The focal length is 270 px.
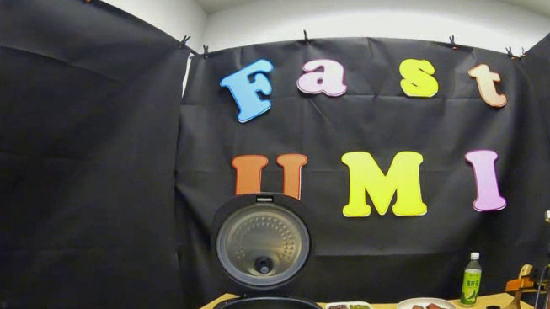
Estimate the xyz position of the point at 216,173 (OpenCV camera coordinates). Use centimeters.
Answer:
(-25.2, 8.8, 112.7)

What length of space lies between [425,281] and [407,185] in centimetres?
44.1

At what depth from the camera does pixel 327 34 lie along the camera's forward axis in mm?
1310

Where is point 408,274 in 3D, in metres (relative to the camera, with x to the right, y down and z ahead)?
(0.509, 0.501, 0.830)

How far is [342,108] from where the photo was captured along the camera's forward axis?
1.119 meters

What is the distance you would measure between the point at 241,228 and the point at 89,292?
722 millimetres

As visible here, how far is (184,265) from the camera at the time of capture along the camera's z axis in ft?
3.388

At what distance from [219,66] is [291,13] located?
0.919 metres

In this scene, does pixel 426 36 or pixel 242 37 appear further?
pixel 242 37

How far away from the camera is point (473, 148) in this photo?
0.904 m

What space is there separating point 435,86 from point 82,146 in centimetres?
147.3

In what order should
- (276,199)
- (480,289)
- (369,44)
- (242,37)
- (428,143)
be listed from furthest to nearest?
(242,37), (369,44), (428,143), (480,289), (276,199)

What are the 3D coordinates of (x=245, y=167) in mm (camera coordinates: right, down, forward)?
(-123, 58, 1115)

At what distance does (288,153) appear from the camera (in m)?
1.103

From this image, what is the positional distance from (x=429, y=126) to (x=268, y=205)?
0.846 metres

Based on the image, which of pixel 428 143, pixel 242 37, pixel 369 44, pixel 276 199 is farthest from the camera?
pixel 242 37

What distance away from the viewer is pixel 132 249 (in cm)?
88.3

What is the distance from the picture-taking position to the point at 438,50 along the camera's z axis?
1101mm

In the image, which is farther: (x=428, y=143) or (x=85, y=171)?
(x=428, y=143)

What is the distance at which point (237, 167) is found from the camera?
1.120 meters

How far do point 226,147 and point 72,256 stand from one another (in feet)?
2.654

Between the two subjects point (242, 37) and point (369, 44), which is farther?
point (242, 37)

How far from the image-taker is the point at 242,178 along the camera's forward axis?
1101mm
